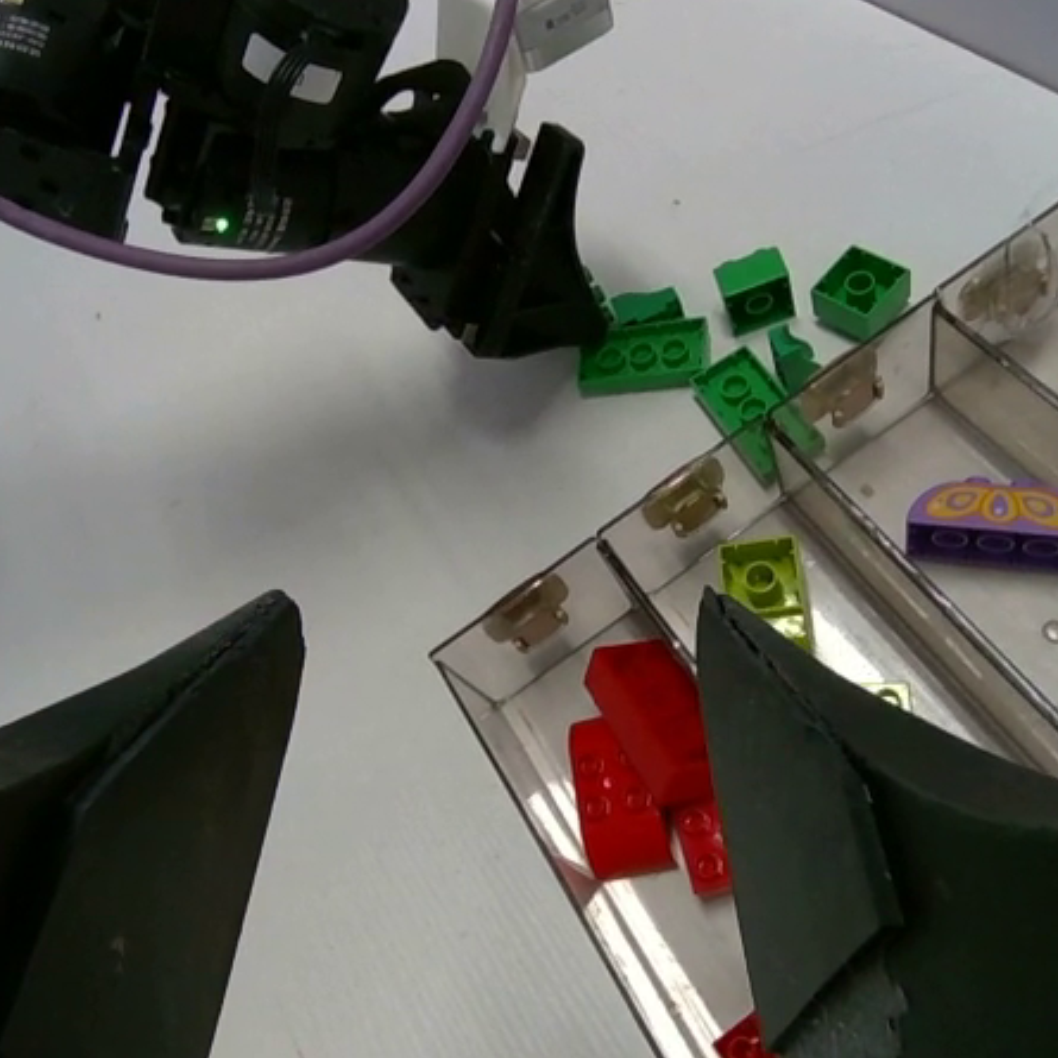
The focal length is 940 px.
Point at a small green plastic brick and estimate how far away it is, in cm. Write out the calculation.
Position in the image: (861, 296)
Edges: (842, 333), (880, 257)
Size in the image = sqrt((880 - 842)^2 + (333 - 257)^2) = 85 px
Actual size ≈ 3.9 cm
Depth = focal length * actual size / size in the image = 940 * 3.9 / 85 = 43.1 cm
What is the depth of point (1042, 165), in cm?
44.4
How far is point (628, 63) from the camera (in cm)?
58.2
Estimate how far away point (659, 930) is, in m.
0.344
